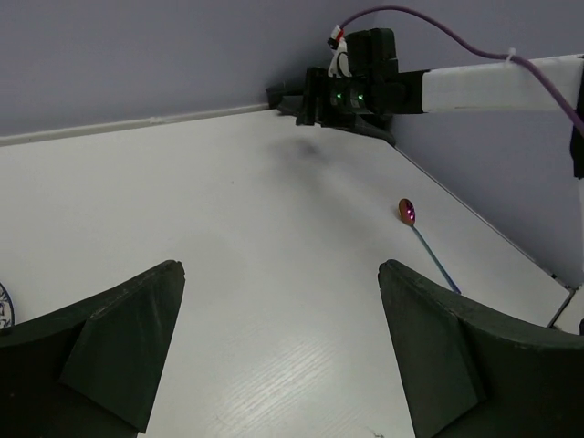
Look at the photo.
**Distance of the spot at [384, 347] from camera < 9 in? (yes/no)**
no

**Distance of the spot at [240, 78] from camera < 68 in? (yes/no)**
yes

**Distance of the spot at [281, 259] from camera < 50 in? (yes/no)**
yes

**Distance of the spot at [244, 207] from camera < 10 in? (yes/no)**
no

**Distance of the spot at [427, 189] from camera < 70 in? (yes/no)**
yes

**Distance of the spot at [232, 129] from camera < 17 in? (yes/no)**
no

